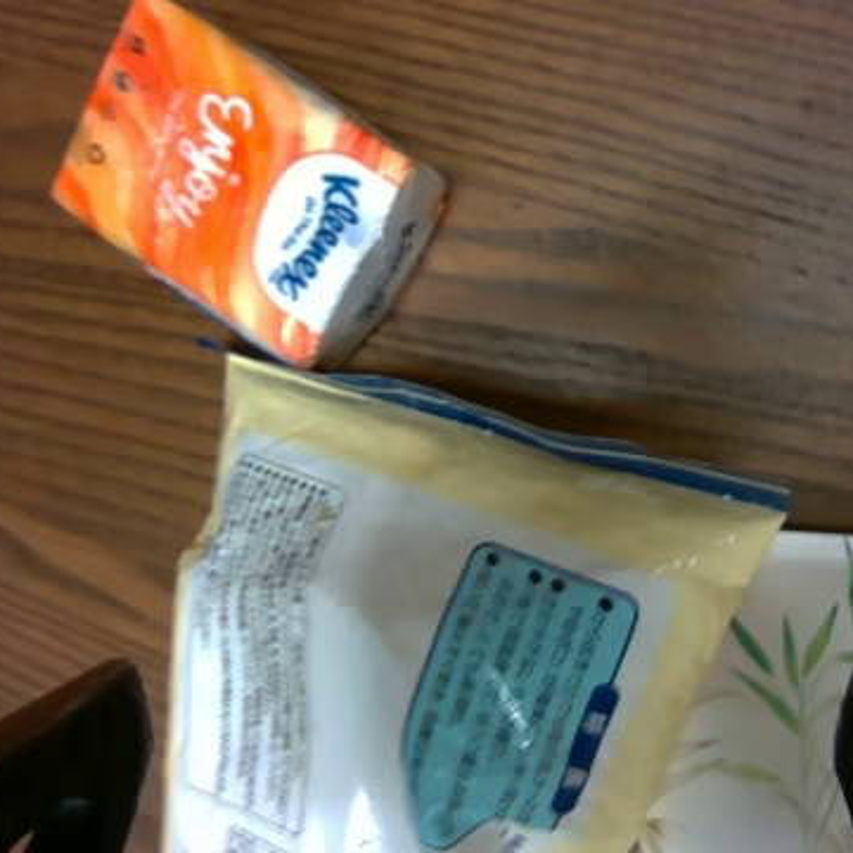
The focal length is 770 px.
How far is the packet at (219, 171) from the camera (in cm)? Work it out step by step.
Actual size ~ 7.6 cm
Opposite edges: (96, 89), (397, 290)
Size in the image = sqrt((397 - 96)**2 + (290 - 89)**2) = 362 px
Depth = focal length * actual size / size in the image = 770 * 7.6 / 362 = 16.2 cm
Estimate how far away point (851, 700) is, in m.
0.093
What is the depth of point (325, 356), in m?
0.170
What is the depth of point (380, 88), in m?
0.180
